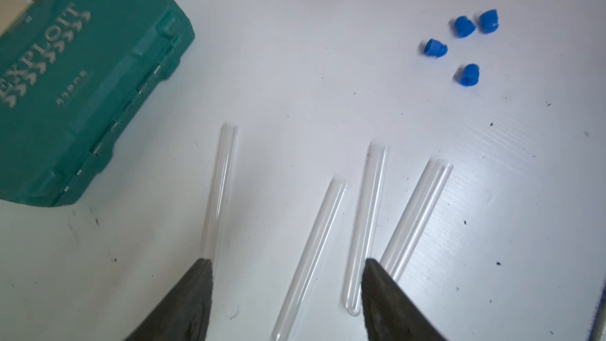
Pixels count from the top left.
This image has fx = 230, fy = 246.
**Question:** Treating the image as a 2D array with row 0 at the bottom, is the blue stopper located at (434,49) in a lower-numbered row than the slender tube located at (376,156)?
**Answer:** no

**Question:** Panning which way, left or right, would bring the blue stopper located at (434,49) through the centre of the view before it exits?
**Answer:** right

**Question:** To set a sponge in the opposite half of the image from the test tube located at (434,177), should the robot put it in the left or right half?
**Answer:** left

**Question:** If air were blown at the test tube located at (434,177) from the outside inward toward the photo's middle, which way would the test tube located at (434,177) be pushed, left or right?
**Answer:** left

